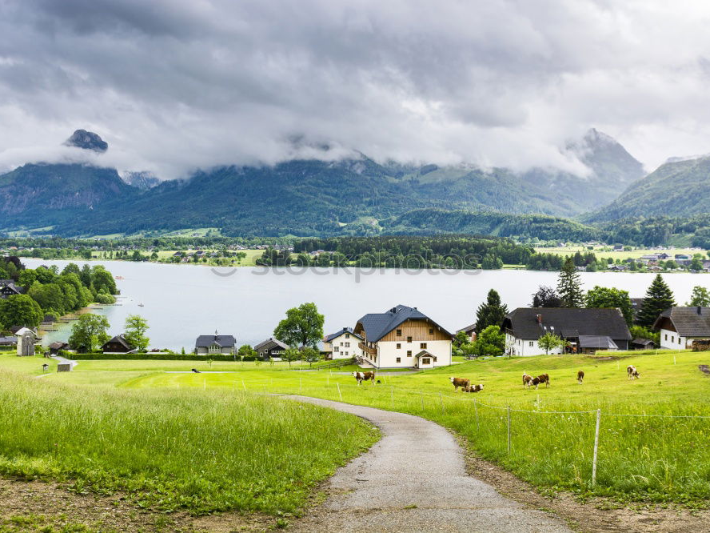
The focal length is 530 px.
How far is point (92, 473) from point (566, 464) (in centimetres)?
943

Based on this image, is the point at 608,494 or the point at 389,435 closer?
the point at 608,494

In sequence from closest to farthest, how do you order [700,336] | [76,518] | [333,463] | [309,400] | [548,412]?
[76,518], [333,463], [548,412], [309,400], [700,336]

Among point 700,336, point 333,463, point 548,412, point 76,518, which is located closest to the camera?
point 76,518

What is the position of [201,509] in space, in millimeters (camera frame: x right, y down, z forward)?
(-2555, 4033, 8815)

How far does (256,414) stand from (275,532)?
7992mm

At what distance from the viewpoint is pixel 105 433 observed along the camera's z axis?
11324 mm

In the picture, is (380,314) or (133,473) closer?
(133,473)

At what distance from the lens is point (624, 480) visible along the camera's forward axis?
10130 mm

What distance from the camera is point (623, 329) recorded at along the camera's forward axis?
2891 inches

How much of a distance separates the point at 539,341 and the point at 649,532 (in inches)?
2462

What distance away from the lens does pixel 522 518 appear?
8904 millimetres

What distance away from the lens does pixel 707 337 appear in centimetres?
6448

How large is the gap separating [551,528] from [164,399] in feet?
49.6

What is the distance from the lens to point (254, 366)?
234ft

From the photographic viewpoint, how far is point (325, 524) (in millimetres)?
8693

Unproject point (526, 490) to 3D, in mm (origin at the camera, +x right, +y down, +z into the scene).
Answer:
(3460, 4520, 10837)

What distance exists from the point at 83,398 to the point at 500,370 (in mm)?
40754

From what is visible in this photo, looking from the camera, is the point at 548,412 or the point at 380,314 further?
the point at 380,314

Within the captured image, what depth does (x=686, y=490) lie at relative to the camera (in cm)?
954

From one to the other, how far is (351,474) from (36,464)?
631 cm

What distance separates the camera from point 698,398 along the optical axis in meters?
23.2

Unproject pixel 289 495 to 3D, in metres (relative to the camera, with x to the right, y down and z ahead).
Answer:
(-1.21, 4.25, 9.86)
